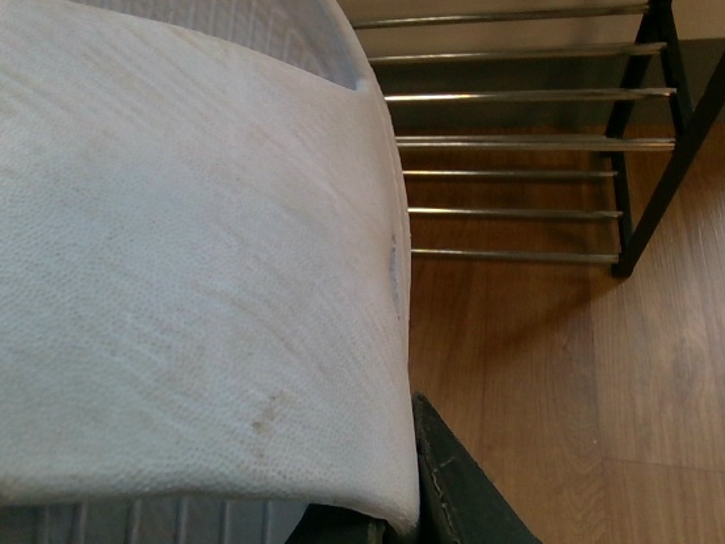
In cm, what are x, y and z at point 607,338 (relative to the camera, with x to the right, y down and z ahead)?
(26.5, 7.2, 56.6)

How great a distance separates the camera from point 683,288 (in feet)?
1.903

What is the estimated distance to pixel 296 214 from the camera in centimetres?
7.2

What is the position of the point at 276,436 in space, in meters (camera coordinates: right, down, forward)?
(-0.010, 0.019, 0.059)

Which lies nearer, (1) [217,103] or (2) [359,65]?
(1) [217,103]

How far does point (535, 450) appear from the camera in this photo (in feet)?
1.701

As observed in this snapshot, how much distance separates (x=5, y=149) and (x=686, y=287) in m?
0.656

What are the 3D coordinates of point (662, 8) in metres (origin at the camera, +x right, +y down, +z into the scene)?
(0.295, -0.259, 0.527)

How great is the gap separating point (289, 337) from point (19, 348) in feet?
0.098

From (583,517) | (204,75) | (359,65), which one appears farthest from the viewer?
(583,517)

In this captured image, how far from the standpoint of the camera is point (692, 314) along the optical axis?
0.564 metres

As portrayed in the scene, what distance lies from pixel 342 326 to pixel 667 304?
60.8 centimetres

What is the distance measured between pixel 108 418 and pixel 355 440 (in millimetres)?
29

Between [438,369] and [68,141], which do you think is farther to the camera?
[438,369]

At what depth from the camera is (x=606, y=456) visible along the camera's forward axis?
507mm

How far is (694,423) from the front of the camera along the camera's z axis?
1.672 feet

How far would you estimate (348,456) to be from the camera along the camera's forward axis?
0.065 m

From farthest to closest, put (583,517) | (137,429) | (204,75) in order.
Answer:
1. (583,517)
2. (204,75)
3. (137,429)

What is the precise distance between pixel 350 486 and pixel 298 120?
5.4 centimetres

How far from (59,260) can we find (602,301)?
612 mm

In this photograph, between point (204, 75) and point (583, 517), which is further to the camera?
point (583, 517)

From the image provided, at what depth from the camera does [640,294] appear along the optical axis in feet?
1.920

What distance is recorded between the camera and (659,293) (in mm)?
582
